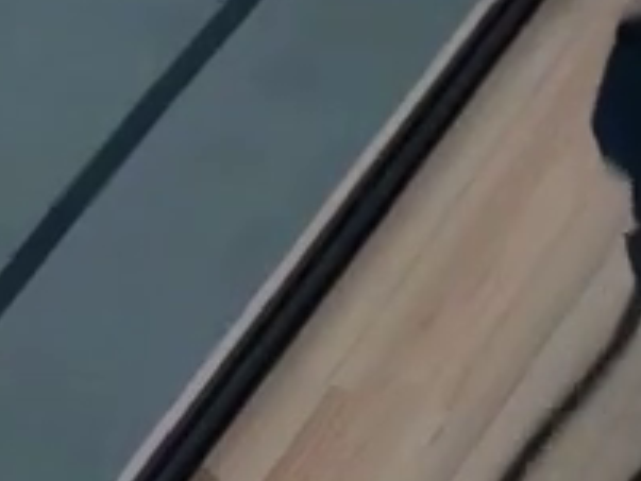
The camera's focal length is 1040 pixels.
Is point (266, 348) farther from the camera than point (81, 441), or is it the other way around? point (81, 441)
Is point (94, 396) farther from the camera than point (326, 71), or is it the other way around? point (326, 71)
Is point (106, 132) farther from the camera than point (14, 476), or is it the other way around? point (106, 132)
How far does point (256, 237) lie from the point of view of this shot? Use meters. about 1.87 meters
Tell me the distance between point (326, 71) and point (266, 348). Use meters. about 1.51 meters
